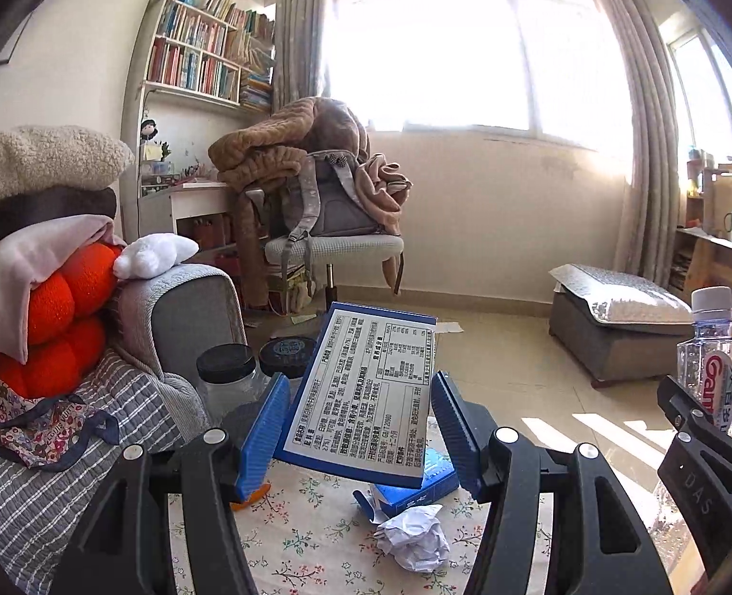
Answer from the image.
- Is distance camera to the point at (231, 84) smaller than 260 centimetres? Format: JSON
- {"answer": true}
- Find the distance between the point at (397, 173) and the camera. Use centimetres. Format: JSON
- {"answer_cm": 108.0}
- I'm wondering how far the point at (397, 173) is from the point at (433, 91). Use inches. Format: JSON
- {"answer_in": 32.0}
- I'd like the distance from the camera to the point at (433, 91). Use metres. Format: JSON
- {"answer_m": 1.375}
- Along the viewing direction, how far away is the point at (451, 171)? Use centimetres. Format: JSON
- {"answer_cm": 149.7}
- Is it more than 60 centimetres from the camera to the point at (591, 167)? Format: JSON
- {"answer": true}
